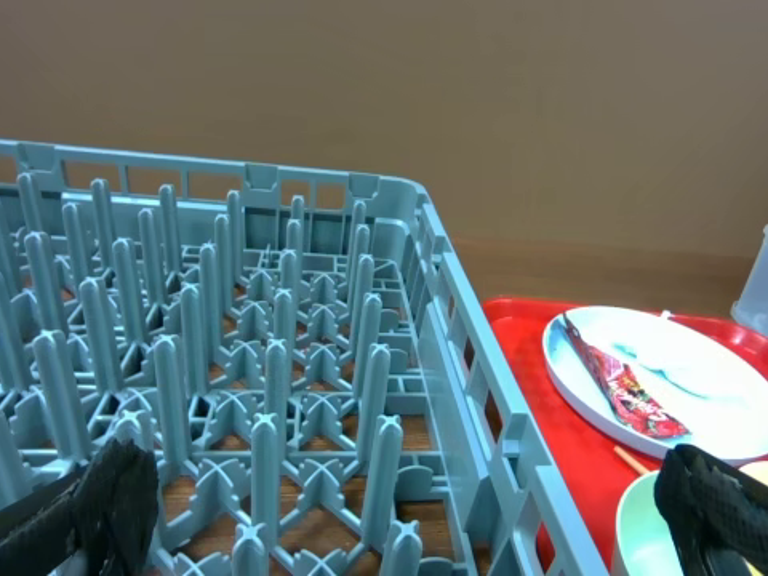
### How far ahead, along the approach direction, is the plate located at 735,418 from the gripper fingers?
Around 9.4 inches.

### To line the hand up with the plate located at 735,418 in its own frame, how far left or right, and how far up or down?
9.7 inches to the right and 7.4 inches down.

